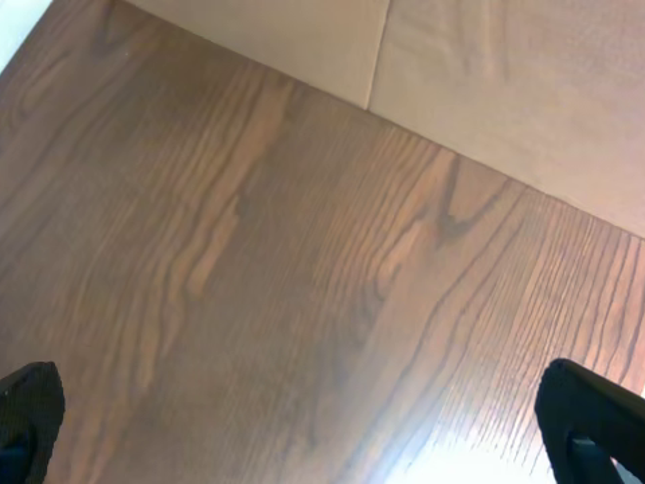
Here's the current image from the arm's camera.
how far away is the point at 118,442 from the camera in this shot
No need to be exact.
I'd say 0.43m.
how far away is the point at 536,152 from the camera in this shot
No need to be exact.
I'd say 0.43m.
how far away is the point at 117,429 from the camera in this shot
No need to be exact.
I'd say 0.44m.
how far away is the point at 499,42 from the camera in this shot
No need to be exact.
I'd say 0.32m.
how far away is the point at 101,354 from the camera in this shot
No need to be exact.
I'd say 0.45m.
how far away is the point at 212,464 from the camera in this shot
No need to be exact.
I'd say 0.43m.
